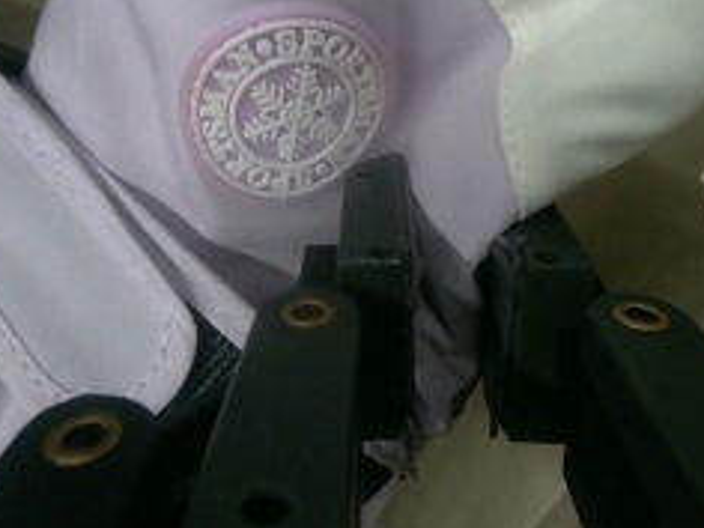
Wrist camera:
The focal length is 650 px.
The round snowflake badge @ column 287, row 96 has a width of 2.7 centimeters.
